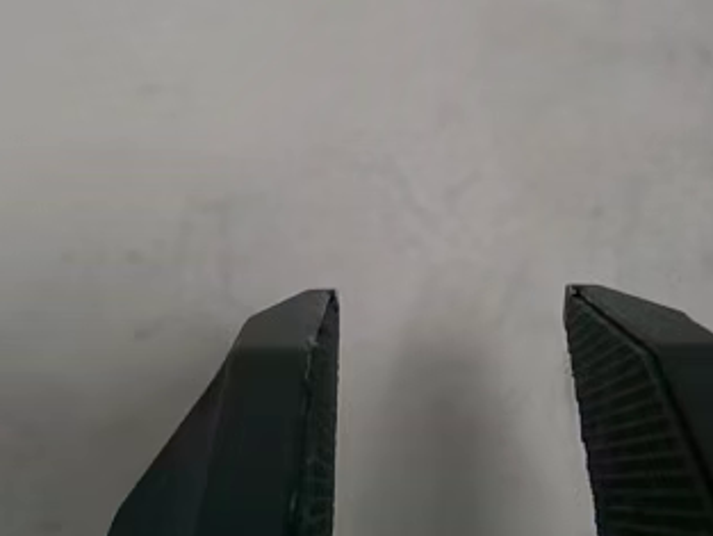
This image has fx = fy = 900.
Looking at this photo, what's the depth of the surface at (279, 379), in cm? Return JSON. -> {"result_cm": 7.6}
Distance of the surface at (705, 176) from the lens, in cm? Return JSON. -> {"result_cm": 14.7}
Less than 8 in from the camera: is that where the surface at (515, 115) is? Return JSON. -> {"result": true}
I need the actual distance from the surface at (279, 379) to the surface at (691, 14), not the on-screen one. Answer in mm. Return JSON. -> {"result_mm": 130}
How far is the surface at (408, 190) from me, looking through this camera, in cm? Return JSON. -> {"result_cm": 13.9}
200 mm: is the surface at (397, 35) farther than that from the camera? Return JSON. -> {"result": false}
